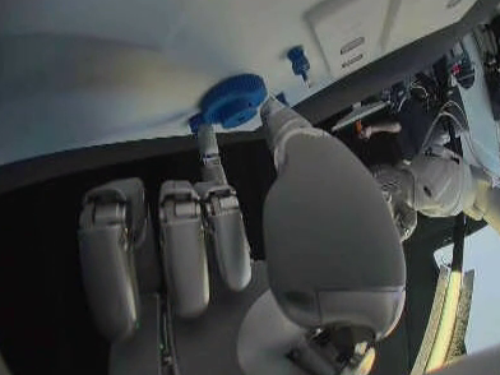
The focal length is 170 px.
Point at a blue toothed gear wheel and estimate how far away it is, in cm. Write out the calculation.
Position in the image: (236, 100)
Endpoints: (201, 118), (265, 86)
Size in pixels = √((265 - 201)² + (118 - 86)²) = 72 px
Actual size ≈ 6.0 cm
Depth = focal length × actual size / size in pixels = 170 × 6.0 / 72 = 14.2 cm
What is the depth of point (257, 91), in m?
0.135
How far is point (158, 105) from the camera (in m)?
0.116
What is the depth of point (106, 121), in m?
0.097
